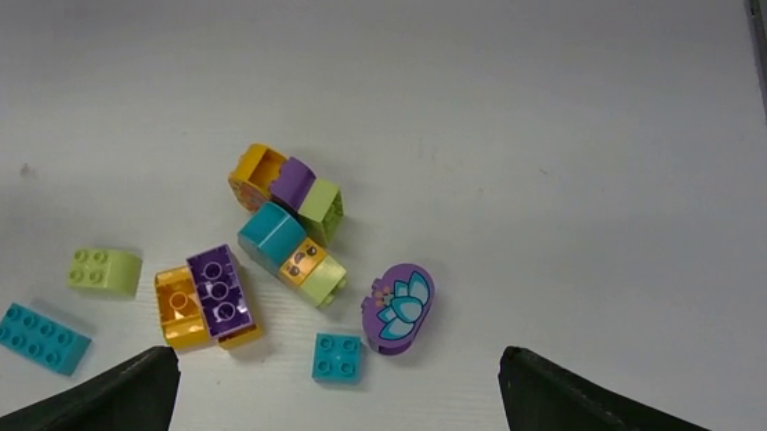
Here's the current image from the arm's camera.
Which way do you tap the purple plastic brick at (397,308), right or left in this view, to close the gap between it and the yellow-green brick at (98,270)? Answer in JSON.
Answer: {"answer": "left"}
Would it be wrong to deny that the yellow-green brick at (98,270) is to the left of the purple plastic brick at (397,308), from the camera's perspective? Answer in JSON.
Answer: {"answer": "yes"}
